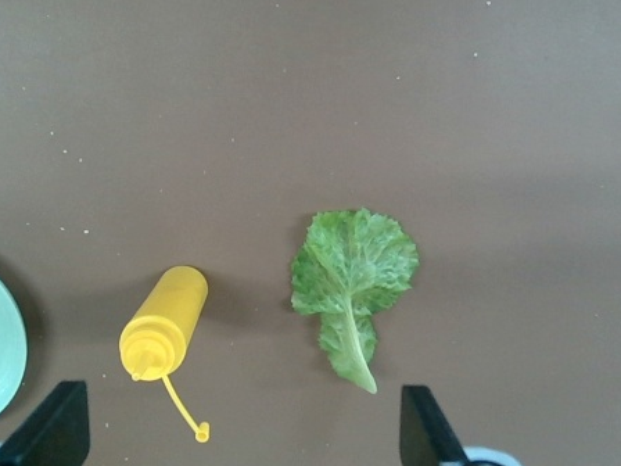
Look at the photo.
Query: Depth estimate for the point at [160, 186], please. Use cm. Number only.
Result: 49.3
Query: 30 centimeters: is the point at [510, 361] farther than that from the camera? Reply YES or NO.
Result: YES.
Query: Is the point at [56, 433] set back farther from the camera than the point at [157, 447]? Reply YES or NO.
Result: NO.
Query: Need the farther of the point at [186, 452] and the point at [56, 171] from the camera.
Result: point at [186, 452]
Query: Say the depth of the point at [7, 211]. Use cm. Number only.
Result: 48.9
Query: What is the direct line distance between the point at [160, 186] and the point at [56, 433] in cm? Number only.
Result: 38.4
